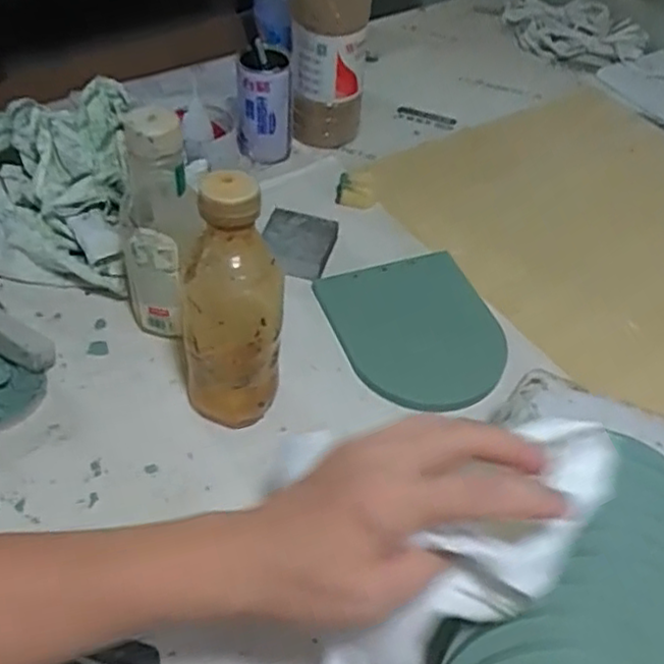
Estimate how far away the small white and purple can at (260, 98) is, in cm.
81.9
